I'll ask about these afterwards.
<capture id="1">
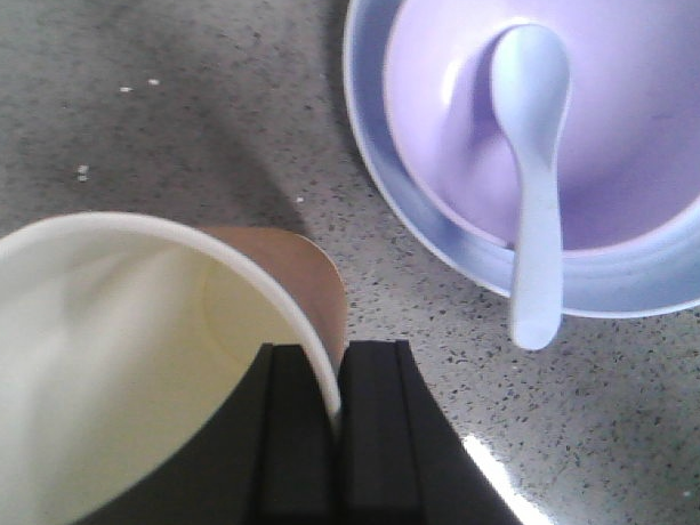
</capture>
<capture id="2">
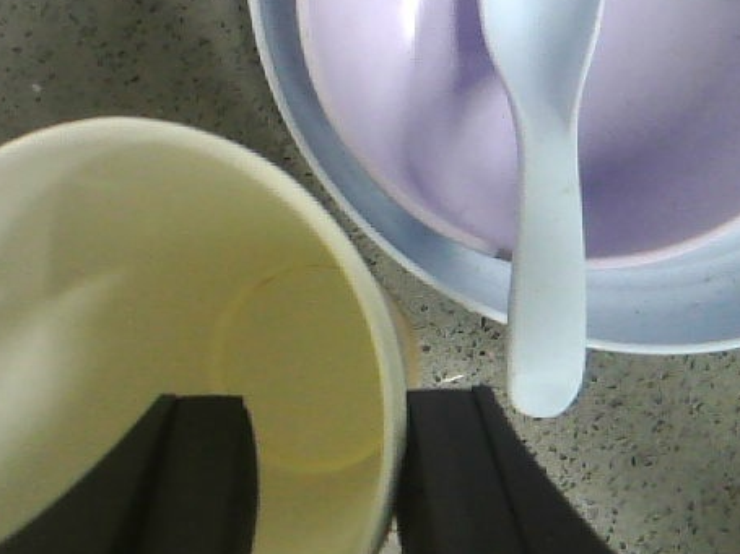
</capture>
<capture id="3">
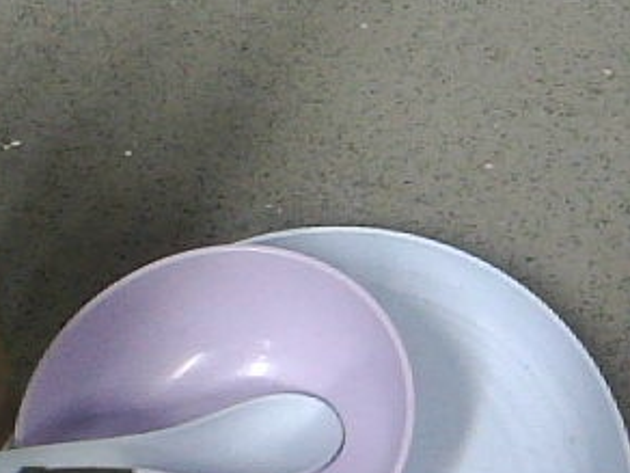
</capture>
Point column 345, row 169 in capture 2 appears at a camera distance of 224 millimeters.
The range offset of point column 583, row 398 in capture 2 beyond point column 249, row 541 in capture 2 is 159 millimeters.
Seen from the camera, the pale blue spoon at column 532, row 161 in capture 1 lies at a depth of 222 millimeters.
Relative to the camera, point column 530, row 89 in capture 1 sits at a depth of 256 millimeters.
